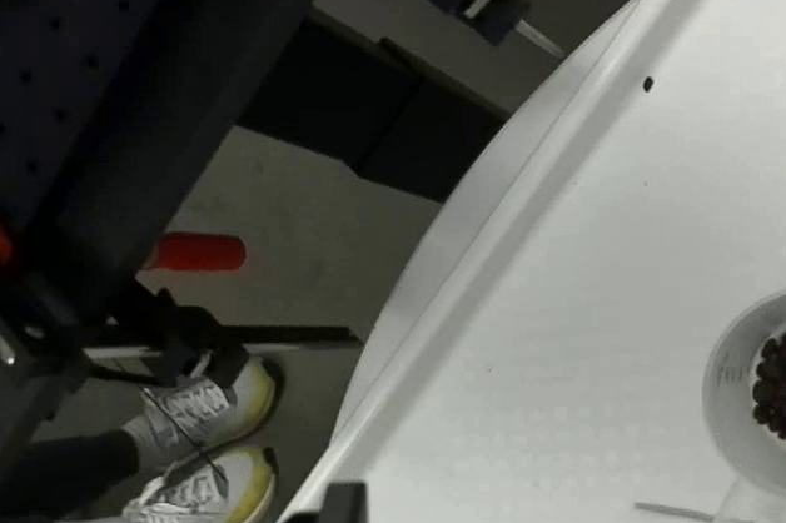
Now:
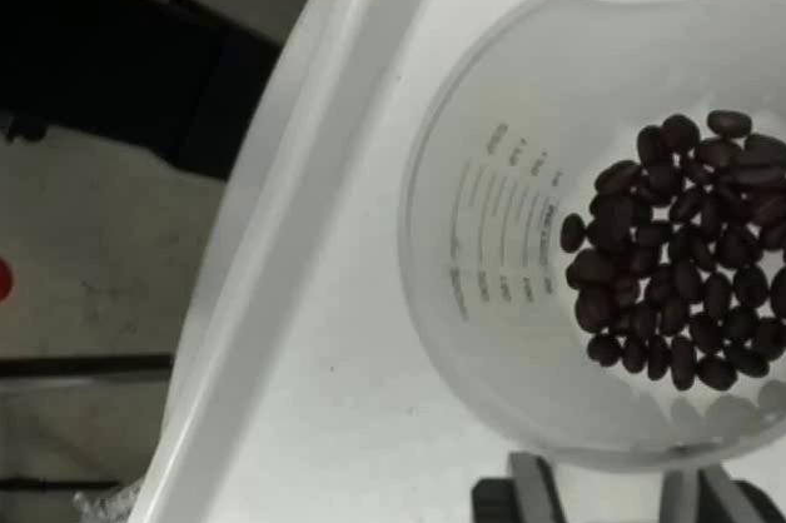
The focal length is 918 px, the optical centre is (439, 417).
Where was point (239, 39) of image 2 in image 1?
[431, 88]
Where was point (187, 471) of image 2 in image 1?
[375, 422]
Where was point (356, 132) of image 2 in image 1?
[539, 215]
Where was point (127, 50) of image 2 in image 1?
[352, 95]
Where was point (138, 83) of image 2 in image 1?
[352, 117]
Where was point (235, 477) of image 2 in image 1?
[404, 431]
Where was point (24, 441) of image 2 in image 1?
hidden
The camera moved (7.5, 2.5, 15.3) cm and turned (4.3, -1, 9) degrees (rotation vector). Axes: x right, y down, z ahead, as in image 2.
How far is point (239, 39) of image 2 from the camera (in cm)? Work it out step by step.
Same point in image 1: (431, 88)
Lens distortion: small
Corrected for the turn = (431, 88) rotated by (-4.3, 1, -9) degrees = (402, 168)
Shift in x = 402 − 239 = 163 px
Pixels from centre = 402 − 439 = -37 px
Depth = (focal length × move right − pixels from centre × move ahead) ÷ shift = (918 × 7.5 − (-37) × 15.3) ÷ 163 = (6885 − (-566.1)) ÷ 163 = 7451.1 ÷ 163 = 45.7 cm
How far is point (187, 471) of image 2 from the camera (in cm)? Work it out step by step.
Same point in image 1: (375, 422)
Lens distortion: small
Corrected for the turn = (375, 422) rotated by (-4.3, 1, -9) degrees = (398, 499)
Shift in x = 398 − 187 = 211 px
Pixels from centre = 398 − 439 = -41 px
Depth = (focal length × move right − pixels from centre × move ahead) ÷ shift = (918 × 7.5 − (-41) × 15.3) ÷ 211 = (6885 − (-627.3)) ÷ 211 = 7512.3 ÷ 211 = 35.6 cm
